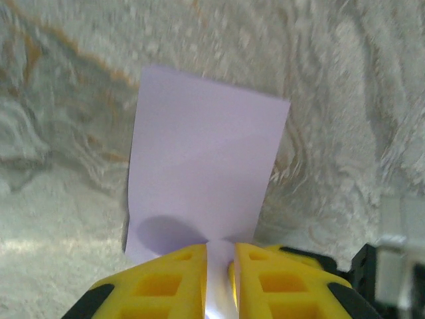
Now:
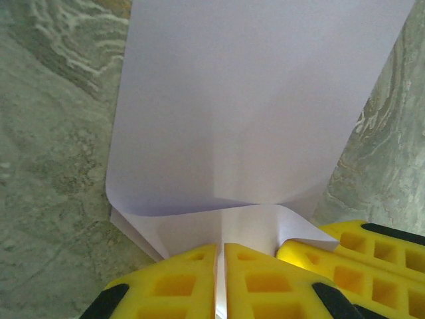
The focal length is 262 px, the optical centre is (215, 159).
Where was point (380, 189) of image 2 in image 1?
[313, 213]
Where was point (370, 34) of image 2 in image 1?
[265, 128]
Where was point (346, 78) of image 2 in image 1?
[255, 155]
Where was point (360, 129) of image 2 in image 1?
[276, 179]
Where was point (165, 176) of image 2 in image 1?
[149, 226]
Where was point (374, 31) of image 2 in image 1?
[268, 126]
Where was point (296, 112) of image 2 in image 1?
[223, 180]
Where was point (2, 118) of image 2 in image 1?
[77, 213]
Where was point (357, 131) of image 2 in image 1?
[274, 181]
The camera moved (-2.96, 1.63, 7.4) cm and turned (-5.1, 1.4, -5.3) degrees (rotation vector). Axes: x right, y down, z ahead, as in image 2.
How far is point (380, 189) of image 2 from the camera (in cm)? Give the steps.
Match in image 1: (313, 213)
Lens distortion: small
Without the rotation = (313, 213) rotated by (5.1, -1.4, 5.3) degrees = (300, 197)
Parallax in x = 300 - 380 = -80 px
Pixels from centre = 300 - 215 = 85 px
Depth = (focal length * move right - pixels from centre * move ahead) / parallax = (262 * (-2.96) - 85 * 7.4) / (-80) = (-775.52 - 629) / (-80) = -1404.52 / (-80) = 17.6 cm
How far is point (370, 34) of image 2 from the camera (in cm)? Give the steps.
Match in image 1: (265, 128)
Lens distortion: small
Without the rotation = (265, 128) rotated by (5.1, -1.4, 5.3) degrees = (263, 109)
Parallax in x = 263 - 370 = -107 px
Pixels from centre = 263 - 215 = 48 px
Depth = (focal length * move right - pixels from centre * move ahead) / parallax = (262 * (-2.96) - 48 * 7.4) / (-107) = (-775.52 - 355.2) / (-107) = -1130.72 / (-107) = 10.6 cm
